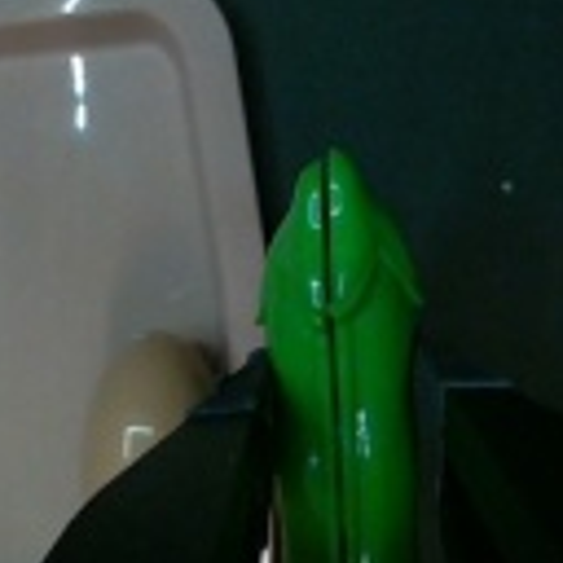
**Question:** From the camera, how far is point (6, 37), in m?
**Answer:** About 0.205 m.

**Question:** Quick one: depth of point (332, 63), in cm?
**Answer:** About 19.3 cm from the camera.

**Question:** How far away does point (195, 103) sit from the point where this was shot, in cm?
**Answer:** I'd say 19.2 cm.

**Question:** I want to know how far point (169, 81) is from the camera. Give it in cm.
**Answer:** Around 20.0 cm.

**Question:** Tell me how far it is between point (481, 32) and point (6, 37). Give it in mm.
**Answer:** My estimate is 135 mm.

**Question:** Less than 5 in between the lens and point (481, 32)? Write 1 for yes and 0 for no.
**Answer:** 0

